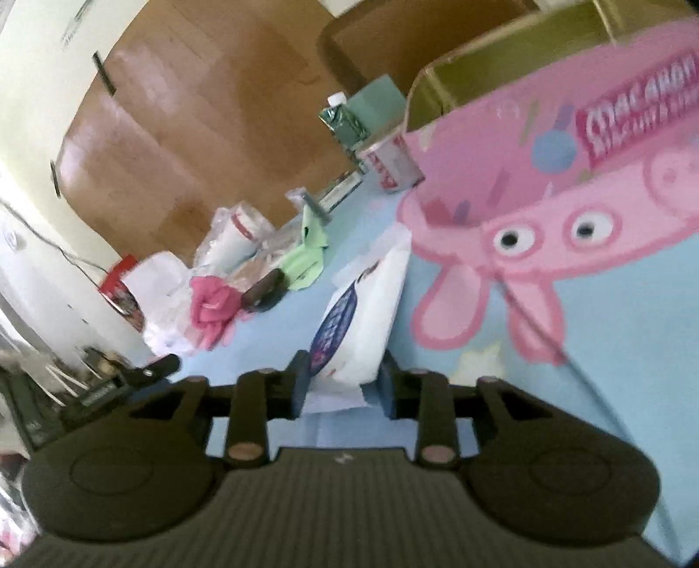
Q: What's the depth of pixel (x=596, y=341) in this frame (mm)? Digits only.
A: 92
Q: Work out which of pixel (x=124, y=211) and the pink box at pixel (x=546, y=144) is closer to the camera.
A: pink box at pixel (x=546, y=144)
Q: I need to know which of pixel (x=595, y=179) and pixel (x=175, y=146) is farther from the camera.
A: pixel (x=175, y=146)
